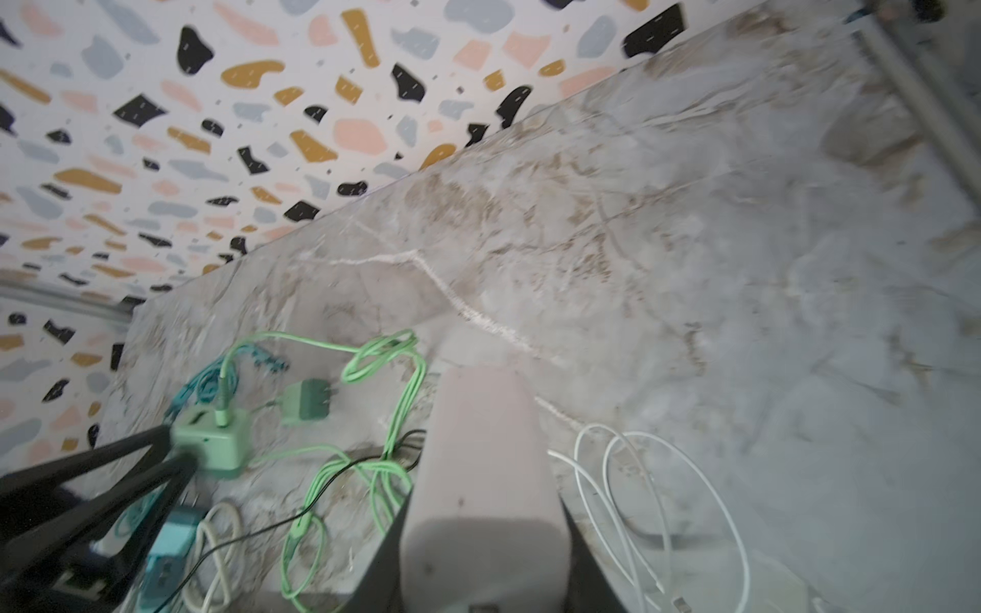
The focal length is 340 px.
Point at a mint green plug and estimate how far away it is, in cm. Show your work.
Pixel: (304, 401)
Endpoints: (279, 404), (329, 399)
Size in pixels = sqrt((329 - 279)^2 + (404 - 399)^2) = 50 px
Actual size ≈ 5.6 cm
Depth = focal length * actual size / size in pixels = 340 * 5.6 / 50 = 38.1 cm
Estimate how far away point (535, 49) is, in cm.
34.7
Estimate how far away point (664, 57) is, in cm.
33.1
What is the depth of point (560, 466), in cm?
26.6
